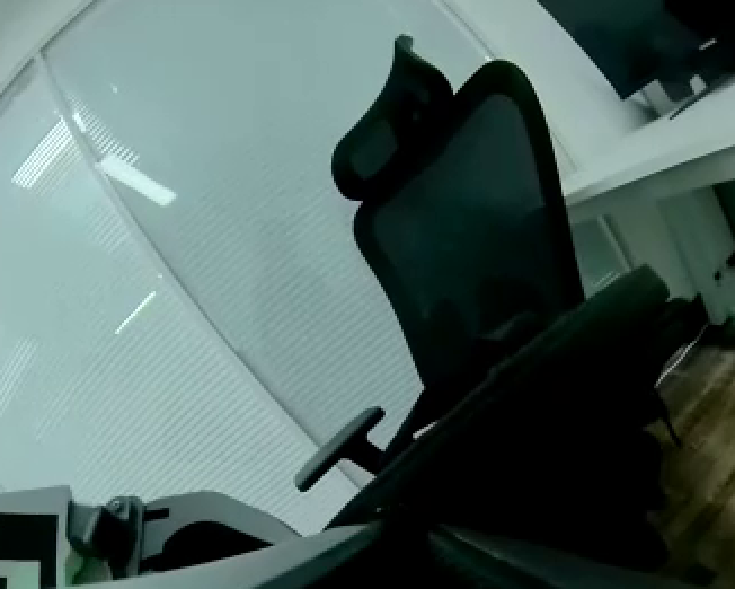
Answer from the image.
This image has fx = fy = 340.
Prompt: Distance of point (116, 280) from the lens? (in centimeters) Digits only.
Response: 95.0

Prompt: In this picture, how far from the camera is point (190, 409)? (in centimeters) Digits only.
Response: 94.2

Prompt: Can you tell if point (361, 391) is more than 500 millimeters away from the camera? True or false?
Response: True

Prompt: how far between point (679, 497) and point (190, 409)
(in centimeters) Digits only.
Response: 139.5

